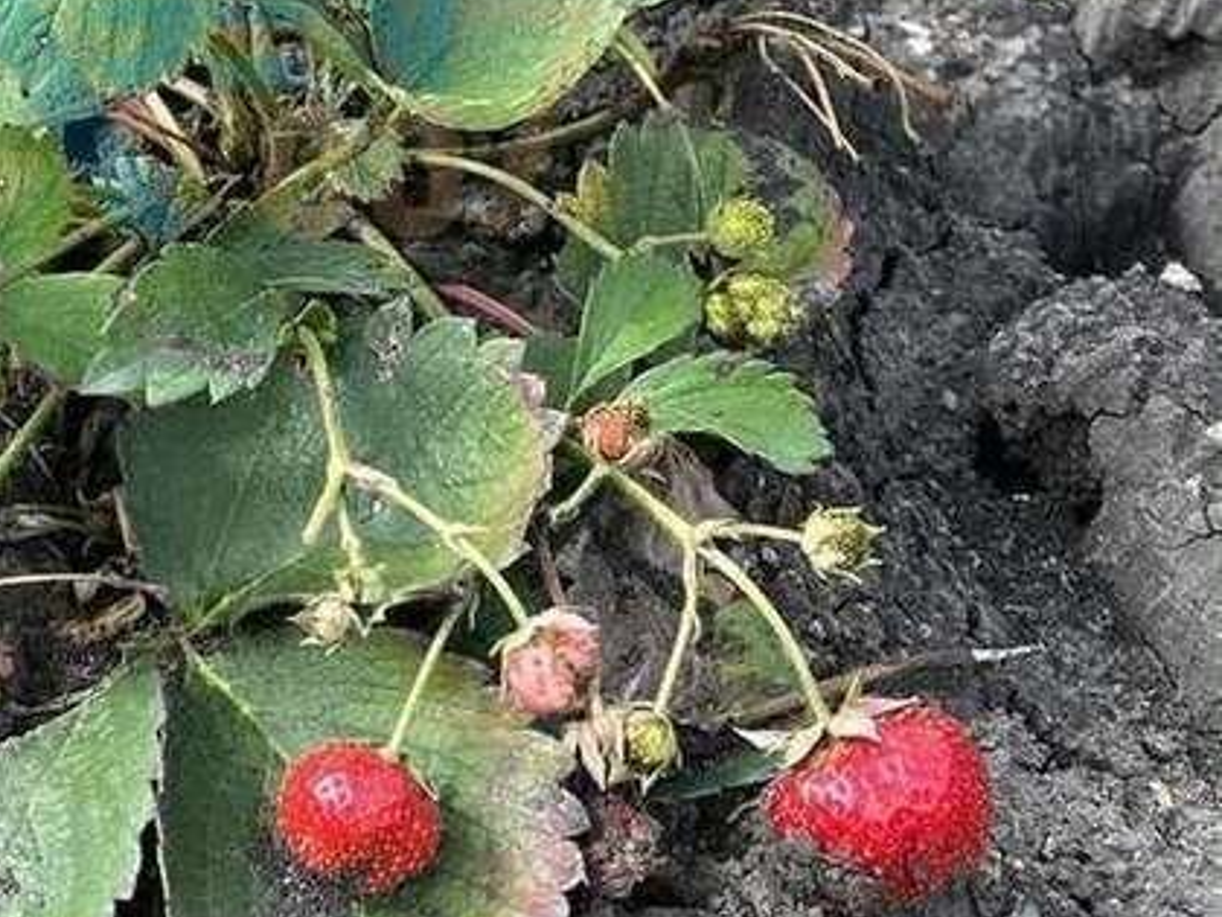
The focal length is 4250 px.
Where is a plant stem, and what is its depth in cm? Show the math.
Position in the image: (528, 196)
Opposite edges: (417, 147), (621, 257)
Size in the image = sqrt((621 - 417)^2 + (257 - 147)^2) = 232 px
True size ≈ 3.3 cm
Depth = focal length * true size / size in the image = 4250 * 3.3 / 232 = 60.5 cm
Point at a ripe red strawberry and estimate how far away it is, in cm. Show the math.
Position in the image: (891, 799)
Opposite edges: (763, 796), (990, 802)
Size in the image = sqrt((990 - 763)^2 + (802 - 796)^2) = 227 px
True size ≈ 2.8 cm
Depth = focal length * true size / size in the image = 4250 * 2.8 / 227 = 52.4 cm
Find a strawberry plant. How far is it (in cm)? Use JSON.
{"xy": [222, 211], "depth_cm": 59.4}
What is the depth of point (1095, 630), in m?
0.60
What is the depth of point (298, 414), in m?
0.57
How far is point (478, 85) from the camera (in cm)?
56.7
